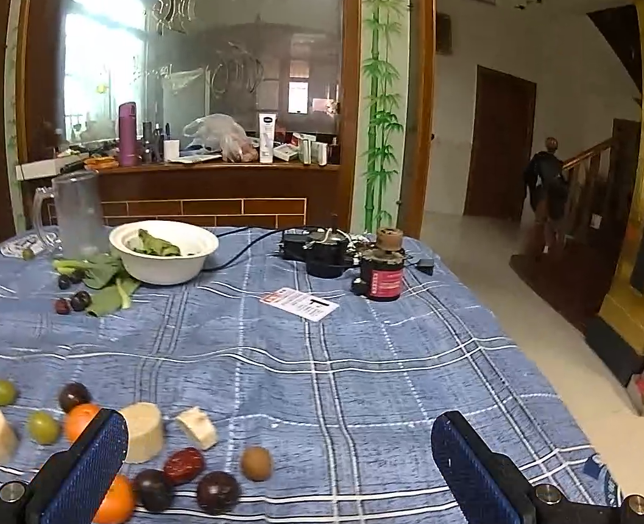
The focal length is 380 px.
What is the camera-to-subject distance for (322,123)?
1.275 metres

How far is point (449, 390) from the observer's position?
1.021ft

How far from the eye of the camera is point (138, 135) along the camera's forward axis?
1.134 m

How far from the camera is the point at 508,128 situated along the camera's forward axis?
165.52 inches

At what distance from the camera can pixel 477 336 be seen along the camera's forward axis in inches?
14.50

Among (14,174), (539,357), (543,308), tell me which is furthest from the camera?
(543,308)

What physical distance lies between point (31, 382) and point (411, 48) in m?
1.396

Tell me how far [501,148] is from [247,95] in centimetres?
410.9

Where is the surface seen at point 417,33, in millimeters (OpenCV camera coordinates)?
(348, -790, 1091)

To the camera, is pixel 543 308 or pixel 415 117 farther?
pixel 543 308

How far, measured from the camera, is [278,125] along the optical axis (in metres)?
1.270

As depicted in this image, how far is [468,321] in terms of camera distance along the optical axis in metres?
0.399

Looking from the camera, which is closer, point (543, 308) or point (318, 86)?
point (318, 86)

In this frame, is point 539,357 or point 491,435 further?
point 539,357

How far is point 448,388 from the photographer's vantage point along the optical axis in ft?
1.034

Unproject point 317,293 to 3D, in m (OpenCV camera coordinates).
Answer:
(-0.005, 0.040, 0.488)

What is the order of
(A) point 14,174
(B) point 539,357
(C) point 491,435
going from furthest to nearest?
(B) point 539,357
(A) point 14,174
(C) point 491,435

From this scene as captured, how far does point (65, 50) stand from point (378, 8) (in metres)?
1.253

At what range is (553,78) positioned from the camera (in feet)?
12.772

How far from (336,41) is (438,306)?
1.111m

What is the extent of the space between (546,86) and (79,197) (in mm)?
5401

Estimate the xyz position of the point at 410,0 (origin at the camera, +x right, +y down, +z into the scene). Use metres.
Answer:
(0.349, -0.962, 1.100)

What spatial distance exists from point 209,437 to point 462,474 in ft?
0.631
